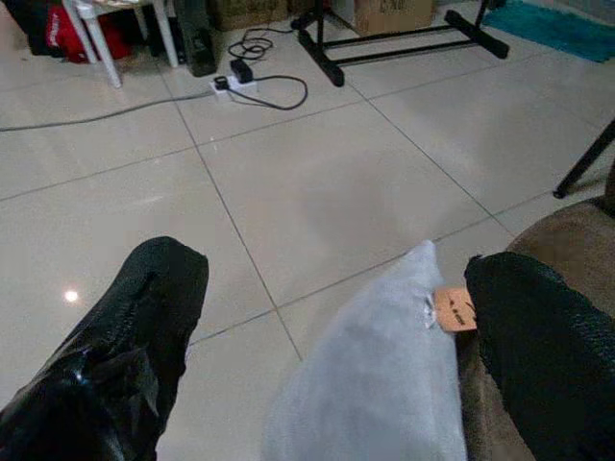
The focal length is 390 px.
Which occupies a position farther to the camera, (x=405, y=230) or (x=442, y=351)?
(x=405, y=230)

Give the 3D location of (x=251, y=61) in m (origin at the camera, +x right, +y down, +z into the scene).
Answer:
(-0.200, -0.577, 1.362)

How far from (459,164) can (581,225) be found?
636 millimetres

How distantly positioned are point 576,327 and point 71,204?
1.067 m

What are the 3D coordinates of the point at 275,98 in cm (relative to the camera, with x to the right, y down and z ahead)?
(-10.3, -40.1, 121.6)

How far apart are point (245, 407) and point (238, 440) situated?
0.049 metres

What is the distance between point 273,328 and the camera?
73.9 cm

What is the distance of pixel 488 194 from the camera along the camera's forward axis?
951 millimetres

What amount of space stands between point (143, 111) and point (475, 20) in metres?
1.342

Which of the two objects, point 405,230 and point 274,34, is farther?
point 274,34

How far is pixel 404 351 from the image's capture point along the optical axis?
12.94 inches

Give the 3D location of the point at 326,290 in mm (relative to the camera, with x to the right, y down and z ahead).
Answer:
(36, 128, 791)

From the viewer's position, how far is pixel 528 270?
0.086 metres

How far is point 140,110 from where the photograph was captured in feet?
3.868

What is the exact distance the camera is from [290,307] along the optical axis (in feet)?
2.518

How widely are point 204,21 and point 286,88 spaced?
328 millimetres

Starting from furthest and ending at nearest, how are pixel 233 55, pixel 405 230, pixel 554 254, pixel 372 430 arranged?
pixel 233 55, pixel 405 230, pixel 554 254, pixel 372 430

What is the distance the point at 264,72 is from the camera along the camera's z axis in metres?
1.319

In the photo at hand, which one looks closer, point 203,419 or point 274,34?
point 203,419

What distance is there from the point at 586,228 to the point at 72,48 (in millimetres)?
1548

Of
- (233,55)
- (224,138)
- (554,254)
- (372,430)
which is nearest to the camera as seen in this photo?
(372,430)

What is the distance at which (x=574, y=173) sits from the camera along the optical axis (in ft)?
2.905

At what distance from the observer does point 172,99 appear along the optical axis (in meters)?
1.216
